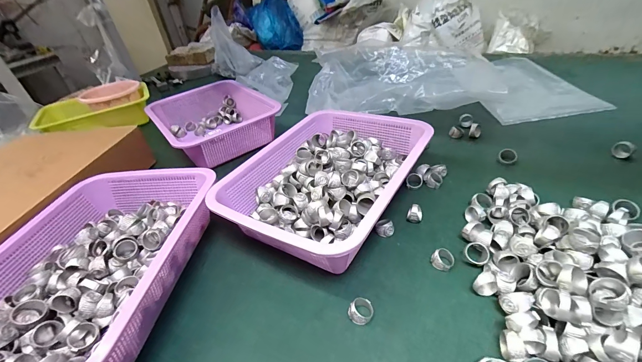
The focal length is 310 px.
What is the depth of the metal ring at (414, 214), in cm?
42.6
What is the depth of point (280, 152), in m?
0.428
